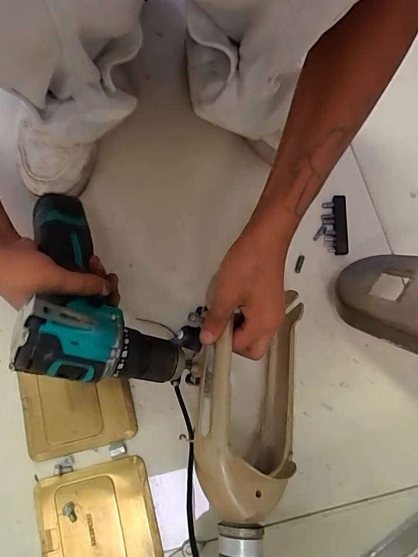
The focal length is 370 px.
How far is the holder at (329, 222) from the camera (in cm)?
46.8
